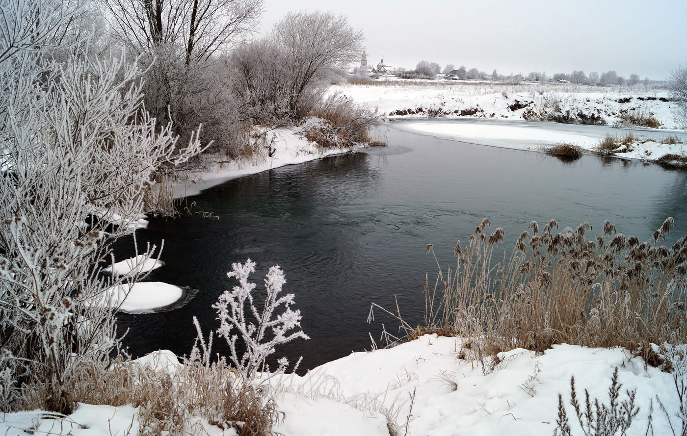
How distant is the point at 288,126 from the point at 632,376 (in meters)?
15.9

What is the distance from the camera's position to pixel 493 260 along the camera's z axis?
724cm

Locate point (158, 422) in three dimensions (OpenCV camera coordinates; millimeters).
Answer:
(-954, 1054, 2195)

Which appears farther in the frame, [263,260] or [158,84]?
[158,84]

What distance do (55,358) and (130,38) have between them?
12568 mm

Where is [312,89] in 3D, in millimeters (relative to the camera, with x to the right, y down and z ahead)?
(-1446, -5945, 19734)

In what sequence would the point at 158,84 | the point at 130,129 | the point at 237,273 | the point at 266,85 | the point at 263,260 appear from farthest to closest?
1. the point at 266,85
2. the point at 158,84
3. the point at 263,260
4. the point at 130,129
5. the point at 237,273

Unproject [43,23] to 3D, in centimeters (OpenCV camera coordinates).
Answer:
(-195, -127, 277)

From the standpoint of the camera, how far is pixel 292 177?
533 inches

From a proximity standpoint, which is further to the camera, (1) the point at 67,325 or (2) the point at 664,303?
(2) the point at 664,303

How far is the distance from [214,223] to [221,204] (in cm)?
144

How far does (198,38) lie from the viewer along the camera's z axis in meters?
13.3

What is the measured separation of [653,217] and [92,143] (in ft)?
36.9

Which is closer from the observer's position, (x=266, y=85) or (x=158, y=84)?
(x=158, y=84)

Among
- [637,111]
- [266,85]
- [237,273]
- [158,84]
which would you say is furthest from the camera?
[637,111]

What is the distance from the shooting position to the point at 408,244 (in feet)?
26.7

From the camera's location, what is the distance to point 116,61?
2.73m

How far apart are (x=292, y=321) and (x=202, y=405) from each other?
0.76m

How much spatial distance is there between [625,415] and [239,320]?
4.04 m

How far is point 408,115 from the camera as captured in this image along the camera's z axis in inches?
1389

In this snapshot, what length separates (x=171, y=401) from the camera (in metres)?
2.31

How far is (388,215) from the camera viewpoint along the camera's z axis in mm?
9898

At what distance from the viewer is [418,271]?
6.93 metres
